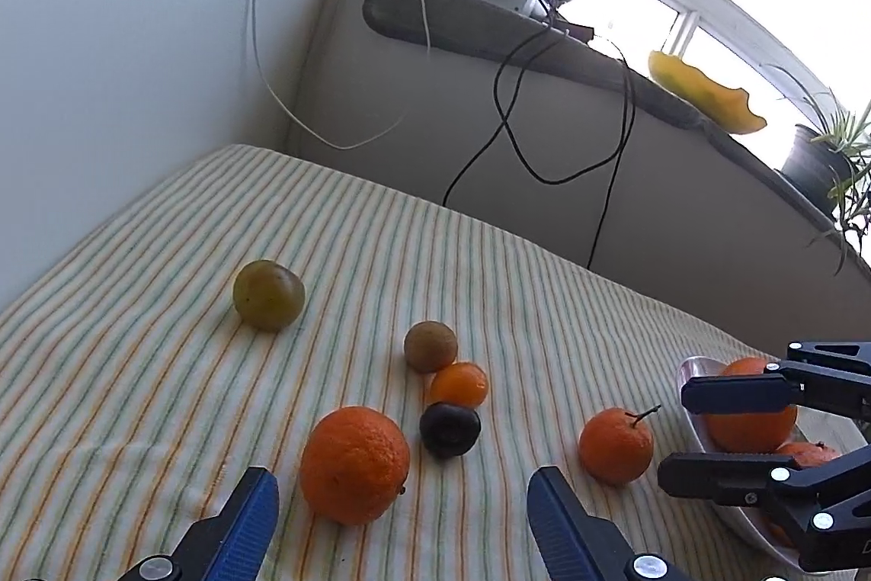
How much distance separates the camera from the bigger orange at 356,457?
Estimated at 13.8 centimeters.
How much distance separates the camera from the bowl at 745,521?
Estimated at 16.9 centimeters.
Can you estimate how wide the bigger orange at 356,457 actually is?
3.3 centimeters wide.
